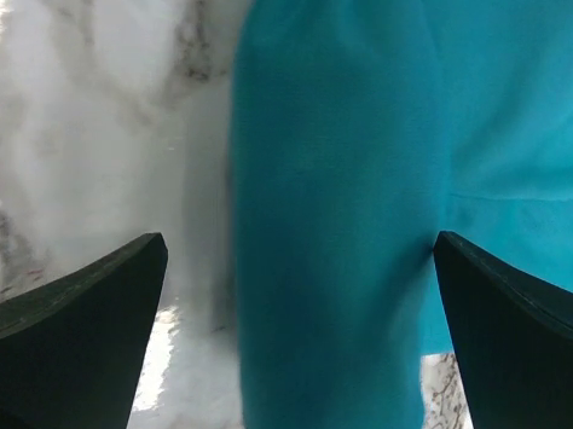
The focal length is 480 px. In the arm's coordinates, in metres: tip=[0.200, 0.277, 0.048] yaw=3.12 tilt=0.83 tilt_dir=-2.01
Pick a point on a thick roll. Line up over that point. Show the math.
Thick roll: pixel (339, 191)
Spot straight below the gripper: (298, 244)
Offset right in the picture: about 0.006 m
Offset up in the picture: about 0.019 m
Picture right, in the arm's axes = (cos(yaw), sin(yaw)) = (cos(3.12), sin(3.12)) = (-1.000, 0.022)
Picture up, in the arm's axes = (-sin(yaw), cos(yaw)) = (-0.022, -1.000)
Move = offset right * picture right + offset up * picture up = 0.006 * (-1.000, 0.022) + 0.019 * (-0.022, -1.000) = (-0.006, -0.019) m
New position = tip + move = (0.200, 0.277) + (-0.006, -0.019) = (0.194, 0.258) m
Distance to move = sqrt((-0.006)^2 + (-0.019)^2) = 0.01992 m
Lined up already (within 0.02 m)? 0.01992 < 0.02, so yes
